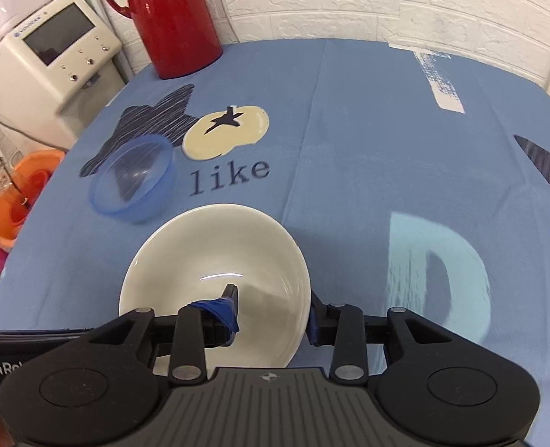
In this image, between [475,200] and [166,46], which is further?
[166,46]

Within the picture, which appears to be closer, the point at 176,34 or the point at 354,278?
the point at 354,278

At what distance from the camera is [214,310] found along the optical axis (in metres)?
0.106

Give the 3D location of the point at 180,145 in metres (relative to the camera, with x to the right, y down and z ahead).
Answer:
(-0.116, -0.096, 0.317)

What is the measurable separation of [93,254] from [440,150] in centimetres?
39.0

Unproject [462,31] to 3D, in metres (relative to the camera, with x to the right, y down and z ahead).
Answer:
(0.337, -0.342, 0.315)

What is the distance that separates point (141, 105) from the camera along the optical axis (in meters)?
0.400

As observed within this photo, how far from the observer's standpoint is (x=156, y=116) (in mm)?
370

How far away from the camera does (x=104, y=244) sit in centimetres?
25.9

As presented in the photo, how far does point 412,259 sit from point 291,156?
0.500 feet

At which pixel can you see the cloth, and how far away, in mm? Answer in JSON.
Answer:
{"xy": [382, 130], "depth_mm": 275}

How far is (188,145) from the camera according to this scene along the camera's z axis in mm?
313

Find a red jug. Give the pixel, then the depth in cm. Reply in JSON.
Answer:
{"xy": [178, 22], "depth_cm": 35.7}

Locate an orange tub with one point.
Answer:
[17, 197]

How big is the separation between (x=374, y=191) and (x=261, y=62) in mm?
310

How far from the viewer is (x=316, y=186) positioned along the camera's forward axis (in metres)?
0.249

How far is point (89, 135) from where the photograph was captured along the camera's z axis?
15.61 inches

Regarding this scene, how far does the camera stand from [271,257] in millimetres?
142

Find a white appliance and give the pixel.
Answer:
[47, 55]

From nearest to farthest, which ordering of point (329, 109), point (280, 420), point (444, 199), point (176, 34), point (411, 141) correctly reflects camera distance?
point (280, 420), point (444, 199), point (411, 141), point (329, 109), point (176, 34)

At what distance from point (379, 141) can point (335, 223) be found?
11.1 centimetres

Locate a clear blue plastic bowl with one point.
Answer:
[133, 179]
